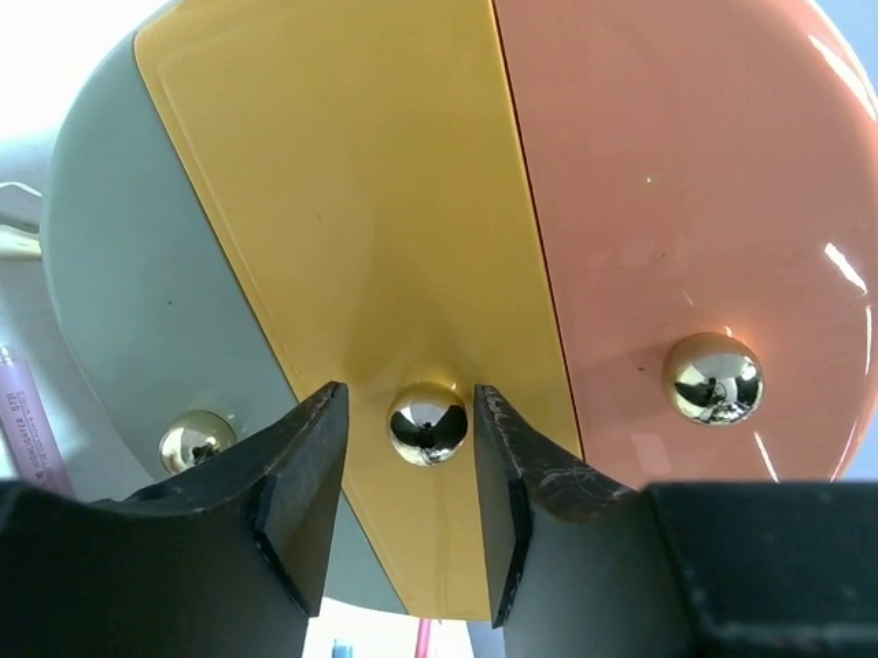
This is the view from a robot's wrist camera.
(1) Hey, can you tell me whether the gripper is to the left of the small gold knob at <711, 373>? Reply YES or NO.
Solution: YES.
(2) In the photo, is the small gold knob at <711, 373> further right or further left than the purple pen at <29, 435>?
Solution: Right.
